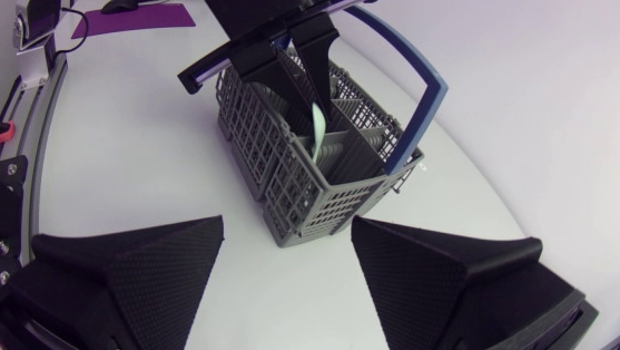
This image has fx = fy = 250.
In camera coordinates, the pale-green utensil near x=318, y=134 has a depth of 210 millimeters.
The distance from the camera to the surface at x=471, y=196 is 492 millimeters.
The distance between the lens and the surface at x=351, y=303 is 248 millimeters.
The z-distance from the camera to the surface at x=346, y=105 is 293 millimeters.
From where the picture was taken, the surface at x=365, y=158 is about 239 millimeters away.
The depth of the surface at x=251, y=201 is 285 millimeters.
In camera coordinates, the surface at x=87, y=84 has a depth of 282 millimeters.
